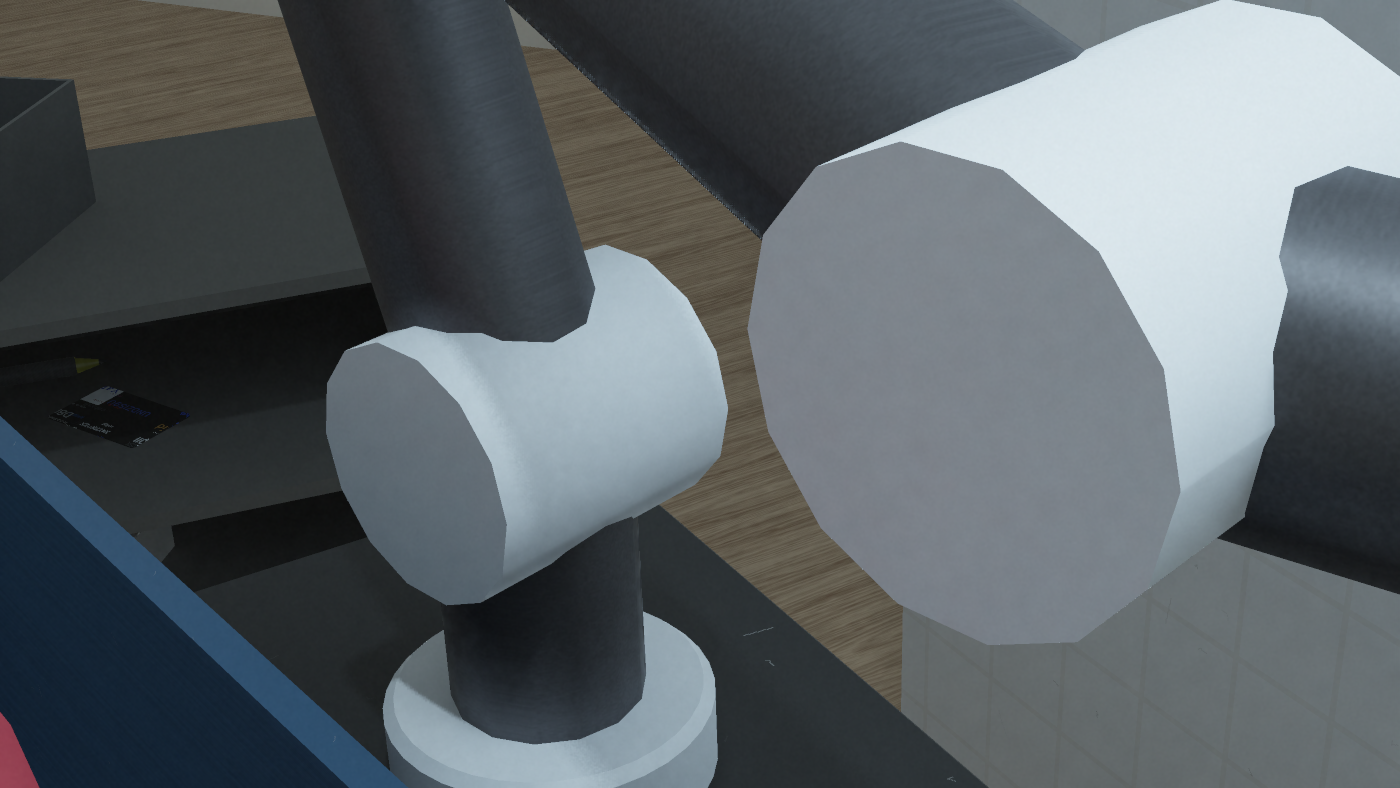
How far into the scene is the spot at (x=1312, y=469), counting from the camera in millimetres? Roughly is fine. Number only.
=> 321
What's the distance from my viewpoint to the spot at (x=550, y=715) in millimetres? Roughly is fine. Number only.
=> 672
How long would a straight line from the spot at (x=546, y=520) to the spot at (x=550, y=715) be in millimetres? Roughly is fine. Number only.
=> 89
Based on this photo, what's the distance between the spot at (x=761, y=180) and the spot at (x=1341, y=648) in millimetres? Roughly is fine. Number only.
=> 485
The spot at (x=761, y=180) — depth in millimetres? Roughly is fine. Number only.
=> 387
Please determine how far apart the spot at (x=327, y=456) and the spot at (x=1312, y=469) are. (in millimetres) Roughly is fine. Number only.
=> 1087
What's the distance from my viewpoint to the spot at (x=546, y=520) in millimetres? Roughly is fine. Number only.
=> 615
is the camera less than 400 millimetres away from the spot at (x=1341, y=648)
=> no
